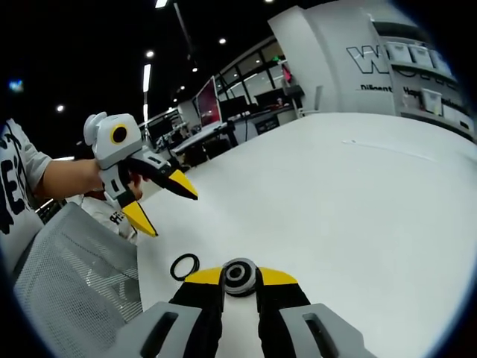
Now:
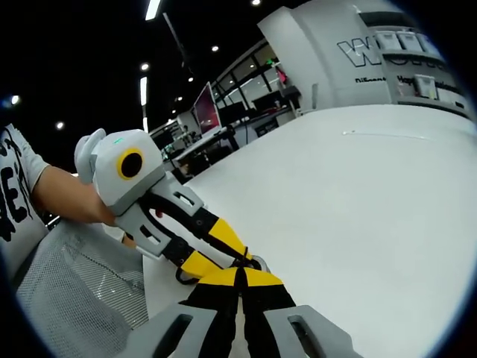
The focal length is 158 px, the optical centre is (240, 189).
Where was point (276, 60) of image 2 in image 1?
[283, 58]
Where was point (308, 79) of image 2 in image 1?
[313, 80]
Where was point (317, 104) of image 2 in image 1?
[319, 106]
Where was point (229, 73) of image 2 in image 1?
[234, 66]
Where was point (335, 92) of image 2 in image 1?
[339, 96]
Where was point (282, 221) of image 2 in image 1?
[277, 225]
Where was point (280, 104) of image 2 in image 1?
[282, 102]
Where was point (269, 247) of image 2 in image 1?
[263, 250]
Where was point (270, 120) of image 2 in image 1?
[271, 117]
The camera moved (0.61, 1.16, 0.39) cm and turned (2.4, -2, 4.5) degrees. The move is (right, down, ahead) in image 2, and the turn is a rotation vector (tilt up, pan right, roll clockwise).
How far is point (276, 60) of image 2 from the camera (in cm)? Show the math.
Same point in image 1: (283, 58)
Lens distortion: too large to triangulate
Estimated depth: about 211.7 cm
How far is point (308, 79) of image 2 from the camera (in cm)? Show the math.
Same point in image 1: (313, 80)
Lens distortion: too large to triangulate
Estimated depth: about 148.6 cm
